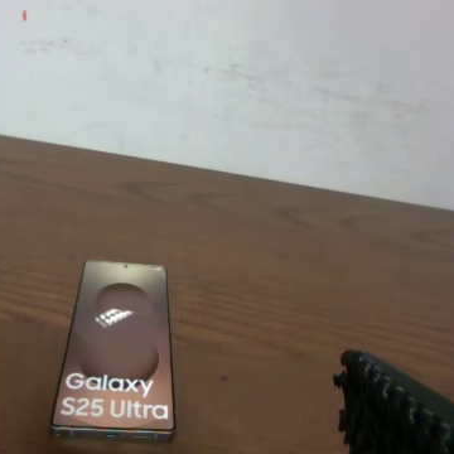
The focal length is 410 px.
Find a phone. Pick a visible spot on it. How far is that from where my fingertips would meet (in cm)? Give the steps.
Where the fingertips would meet: at (166, 372), depth ≈ 9.5 cm
Phone: at (115, 404), depth ≈ 25.6 cm
Forward = object depth − fingertip depth = 25.6 − 9.5 = 16.1 cm
Right of the fingertips ≈ -3.4 cm
Down from the fingertips ≈ 7.7 cm
Total distance = √(forward² + right² + down²) = √(16.1² + (-3.4)² + 7.7²) = 18.2 cm
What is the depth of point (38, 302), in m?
0.332
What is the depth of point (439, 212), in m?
0.639
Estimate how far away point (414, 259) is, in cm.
49.8
